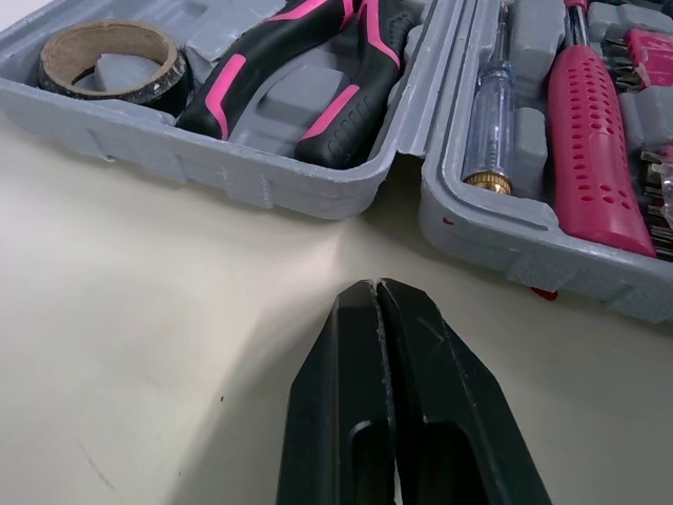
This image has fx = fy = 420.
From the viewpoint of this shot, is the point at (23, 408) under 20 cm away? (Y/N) Y
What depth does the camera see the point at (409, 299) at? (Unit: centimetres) Maybe 8.4 cm.
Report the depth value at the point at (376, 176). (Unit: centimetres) The point at (376, 176) sits about 10.1 cm away.
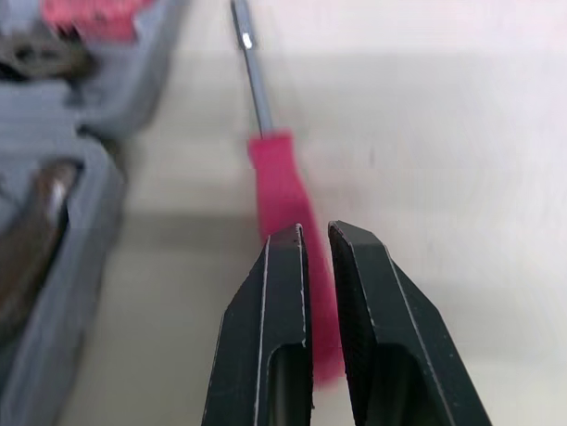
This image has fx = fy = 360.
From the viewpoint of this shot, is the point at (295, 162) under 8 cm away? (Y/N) N
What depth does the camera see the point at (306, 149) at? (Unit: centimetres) Maybe 14.6 cm.
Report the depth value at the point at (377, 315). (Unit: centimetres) The point at (377, 315) sits about 6.2 cm away.
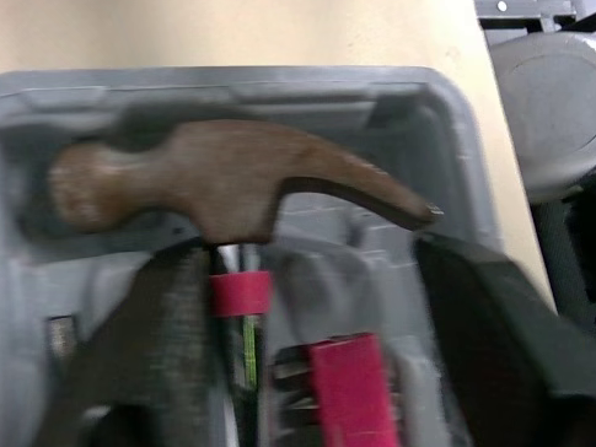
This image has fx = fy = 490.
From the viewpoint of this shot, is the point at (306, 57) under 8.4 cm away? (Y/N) N
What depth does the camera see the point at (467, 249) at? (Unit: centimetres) Maybe 9.7 cm.
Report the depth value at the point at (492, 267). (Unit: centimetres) The point at (492, 267) sits about 8.7 cm away.
